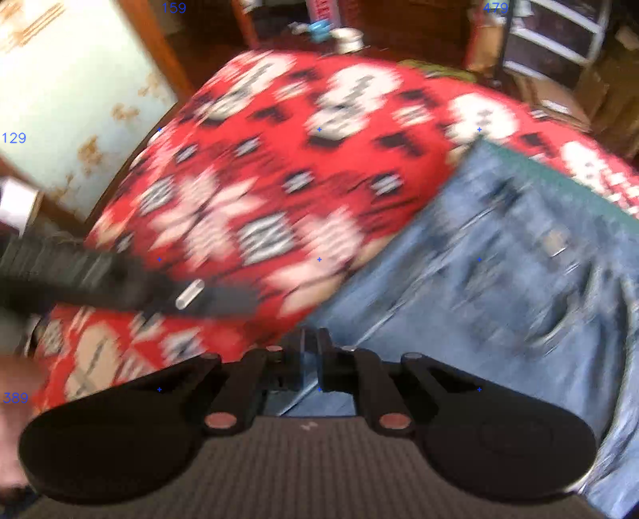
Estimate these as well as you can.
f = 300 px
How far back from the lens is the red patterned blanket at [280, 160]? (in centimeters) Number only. 24.7
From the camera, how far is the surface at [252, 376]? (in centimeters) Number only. 7.4
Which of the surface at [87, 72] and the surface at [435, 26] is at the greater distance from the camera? surface at [435, 26]
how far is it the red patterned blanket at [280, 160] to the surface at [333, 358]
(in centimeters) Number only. 19.8
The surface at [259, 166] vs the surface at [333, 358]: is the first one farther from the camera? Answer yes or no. Yes
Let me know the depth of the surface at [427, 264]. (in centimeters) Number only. 17.6
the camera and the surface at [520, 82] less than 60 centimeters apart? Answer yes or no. No
